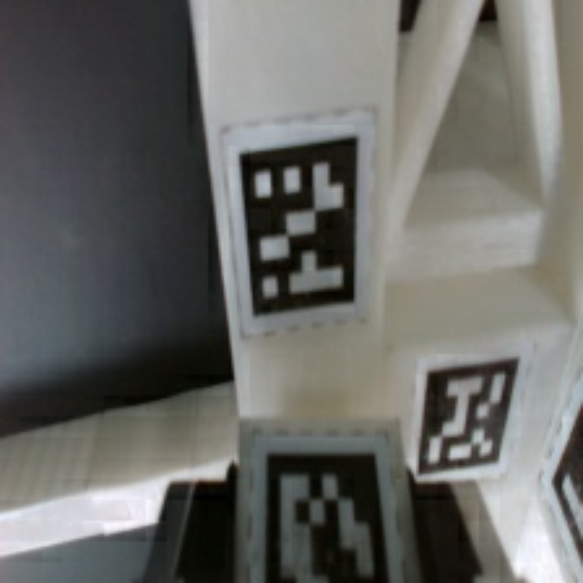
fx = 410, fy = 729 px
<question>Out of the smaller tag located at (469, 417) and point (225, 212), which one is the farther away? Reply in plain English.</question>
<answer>The smaller tag located at (469, 417) is the more distant one.</answer>
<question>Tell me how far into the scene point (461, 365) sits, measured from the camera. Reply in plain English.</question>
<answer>Point (461, 365) sits about 9.0 cm away.</answer>
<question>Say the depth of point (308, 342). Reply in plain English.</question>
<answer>About 8.6 cm.</answer>
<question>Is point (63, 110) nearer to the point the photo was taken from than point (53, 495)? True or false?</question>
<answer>True</answer>
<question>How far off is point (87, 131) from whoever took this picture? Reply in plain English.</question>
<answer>It's 17.0 cm away.</answer>
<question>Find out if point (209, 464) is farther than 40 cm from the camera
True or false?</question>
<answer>False</answer>
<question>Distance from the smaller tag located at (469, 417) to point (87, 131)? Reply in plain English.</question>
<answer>Estimated: 15.6 cm.</answer>
